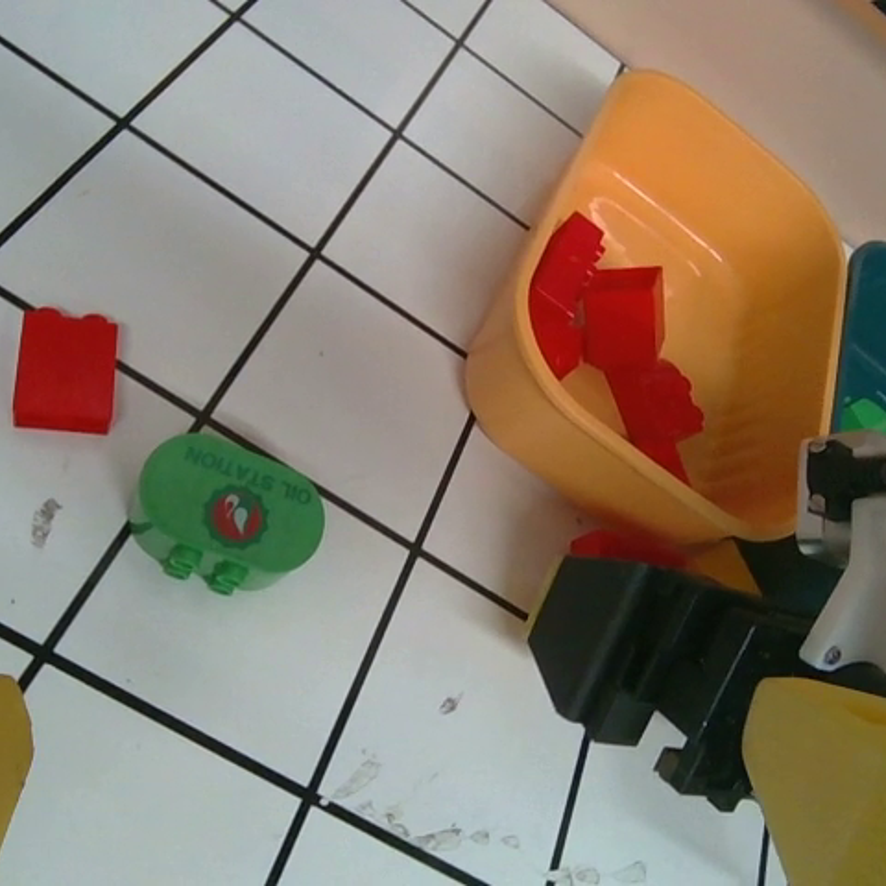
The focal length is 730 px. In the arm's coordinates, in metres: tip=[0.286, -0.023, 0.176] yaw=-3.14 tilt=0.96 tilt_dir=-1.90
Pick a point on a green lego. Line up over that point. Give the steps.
Green lego: pixel (226, 515)
Going straight down, the gripper lands at: (159, 751)
Offset right in the picture ~ 0.007 m
Offset up in the picture ~ 0.070 m
Picture right, in the arm's axes = (cos(yaw), sin(yaw)) = (cos(-3.14), sin(-3.14)) = (-1.000, -0.002)
Picture up, in the arm's axes = (-sin(yaw), cos(yaw)) = (0.002, -1.000)
Move = offset right * picture right + offset up * picture up = 0.007 * (-1.000, -0.002) + 0.070 * (0.002, -1.000) = (-0.007, -0.070) m
New position = tip + move = (0.286, -0.023) + (-0.007, -0.070) = (0.279, -0.093) m
Distance to move = sqrt((-0.007)**2 + (-0.070)**2) = 0.070 m
Lined up before the move (within 0.02 m)? 0.070 >= 0.02, so no
